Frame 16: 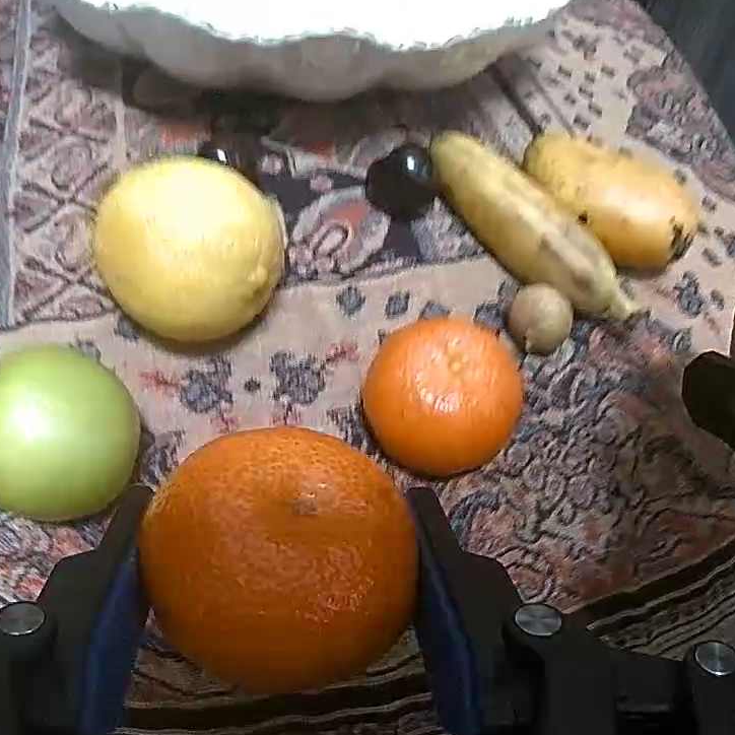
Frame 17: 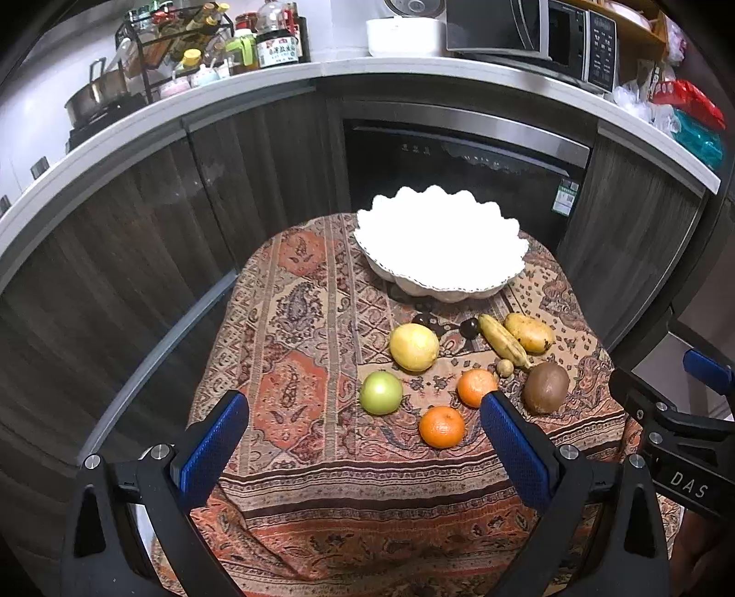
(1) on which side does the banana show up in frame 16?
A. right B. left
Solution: A
